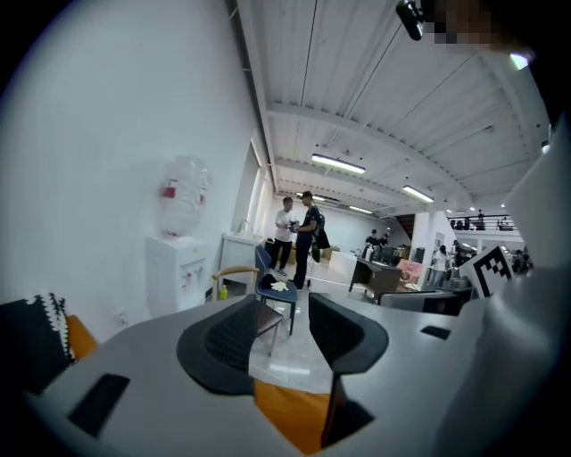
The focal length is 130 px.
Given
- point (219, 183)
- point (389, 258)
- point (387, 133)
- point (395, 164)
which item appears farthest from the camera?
point (389, 258)

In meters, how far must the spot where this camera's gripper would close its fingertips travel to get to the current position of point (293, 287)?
1.33

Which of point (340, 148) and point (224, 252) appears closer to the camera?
point (224, 252)

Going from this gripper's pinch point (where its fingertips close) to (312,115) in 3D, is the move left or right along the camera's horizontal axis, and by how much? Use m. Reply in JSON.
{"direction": "right", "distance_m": 0.450}

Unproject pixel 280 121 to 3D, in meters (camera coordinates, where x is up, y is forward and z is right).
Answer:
(1.925, 1.987, -0.001)

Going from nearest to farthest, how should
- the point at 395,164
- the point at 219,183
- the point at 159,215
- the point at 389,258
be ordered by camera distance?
1. the point at 159,215
2. the point at 219,183
3. the point at 395,164
4. the point at 389,258

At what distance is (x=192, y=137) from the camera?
0.74m

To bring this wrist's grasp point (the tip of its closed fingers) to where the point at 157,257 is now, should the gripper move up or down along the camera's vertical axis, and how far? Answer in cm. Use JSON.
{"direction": "down", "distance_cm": 8.7}

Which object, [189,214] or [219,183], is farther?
[219,183]

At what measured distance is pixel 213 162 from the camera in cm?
110.3

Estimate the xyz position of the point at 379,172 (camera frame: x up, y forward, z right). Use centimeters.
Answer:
(144.0, 273.2, 244.5)

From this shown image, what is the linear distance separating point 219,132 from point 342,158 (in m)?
2.68

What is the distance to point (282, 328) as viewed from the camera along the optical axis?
1.20 m

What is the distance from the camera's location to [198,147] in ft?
2.77

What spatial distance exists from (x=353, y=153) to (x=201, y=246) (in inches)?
122.60

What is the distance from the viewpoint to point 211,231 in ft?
4.41

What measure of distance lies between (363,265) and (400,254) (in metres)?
3.30

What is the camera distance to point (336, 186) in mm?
4216

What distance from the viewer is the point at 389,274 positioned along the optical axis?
5.576 feet

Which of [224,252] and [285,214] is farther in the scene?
[285,214]

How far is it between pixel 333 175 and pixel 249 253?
309.2cm

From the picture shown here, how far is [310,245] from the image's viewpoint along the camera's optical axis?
7.077 feet

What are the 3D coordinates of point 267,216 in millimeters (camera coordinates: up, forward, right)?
(560, 5181, -526)

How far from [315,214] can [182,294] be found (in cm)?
192.9

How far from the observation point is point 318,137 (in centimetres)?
219.5

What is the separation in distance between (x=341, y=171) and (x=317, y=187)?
1.42m

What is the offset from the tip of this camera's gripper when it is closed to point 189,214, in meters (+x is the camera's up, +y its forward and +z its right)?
(0.142, 0.544, -0.508)
